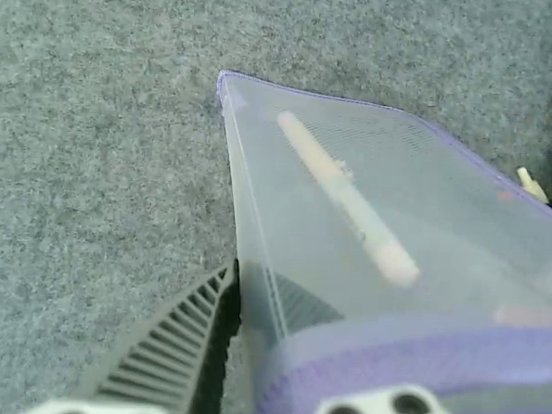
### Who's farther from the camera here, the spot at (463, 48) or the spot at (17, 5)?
The spot at (463, 48)

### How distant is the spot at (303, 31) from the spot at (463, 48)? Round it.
11 cm

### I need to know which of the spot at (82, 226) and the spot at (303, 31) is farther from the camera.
The spot at (303, 31)

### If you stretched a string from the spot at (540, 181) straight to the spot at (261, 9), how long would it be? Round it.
22 cm

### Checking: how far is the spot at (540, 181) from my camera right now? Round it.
30 cm

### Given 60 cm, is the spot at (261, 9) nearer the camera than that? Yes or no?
Yes

